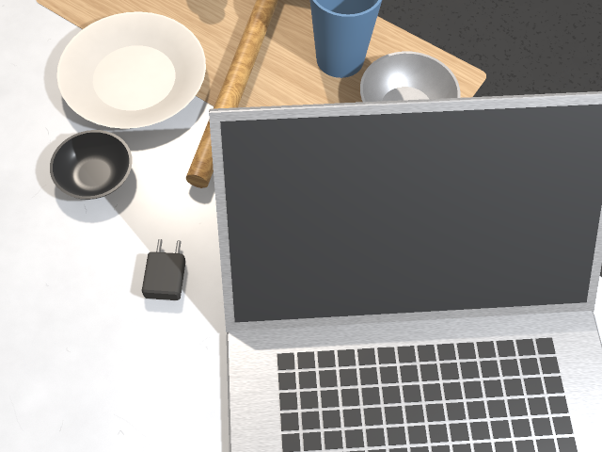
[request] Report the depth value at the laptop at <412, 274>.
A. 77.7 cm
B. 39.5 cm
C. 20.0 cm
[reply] A.
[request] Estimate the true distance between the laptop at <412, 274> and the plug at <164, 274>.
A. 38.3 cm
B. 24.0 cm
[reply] B.
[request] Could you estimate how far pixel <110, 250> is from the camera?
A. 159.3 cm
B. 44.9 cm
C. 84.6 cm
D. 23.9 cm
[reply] C.
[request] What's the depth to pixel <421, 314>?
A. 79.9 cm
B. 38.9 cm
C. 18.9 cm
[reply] A.
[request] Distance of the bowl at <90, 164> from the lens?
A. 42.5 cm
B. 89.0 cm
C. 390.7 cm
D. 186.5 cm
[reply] B.
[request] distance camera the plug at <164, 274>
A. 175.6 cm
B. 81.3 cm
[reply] B.
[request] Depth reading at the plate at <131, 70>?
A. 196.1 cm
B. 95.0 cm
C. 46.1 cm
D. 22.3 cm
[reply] B.
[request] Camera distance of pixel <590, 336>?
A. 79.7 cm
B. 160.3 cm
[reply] A.
